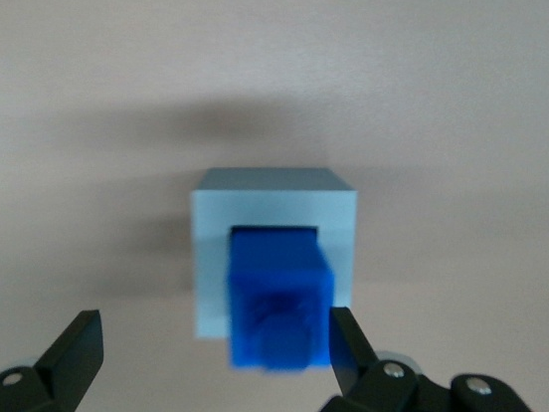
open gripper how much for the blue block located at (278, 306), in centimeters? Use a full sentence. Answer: Width-wise, the blue block located at (278, 306) comes in at 4.6cm.
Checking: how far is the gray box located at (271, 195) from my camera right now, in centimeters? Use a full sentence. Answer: The distance from the camera to the gray box located at (271, 195) is 21.5cm.
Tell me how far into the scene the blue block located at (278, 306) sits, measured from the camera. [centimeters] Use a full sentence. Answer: The distance from the camera to the blue block located at (278, 306) is 17.0cm.
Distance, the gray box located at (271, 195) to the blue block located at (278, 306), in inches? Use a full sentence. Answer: Taking depth into account, the gray box located at (271, 195) and the blue block located at (278, 306) are 2.6in apart.
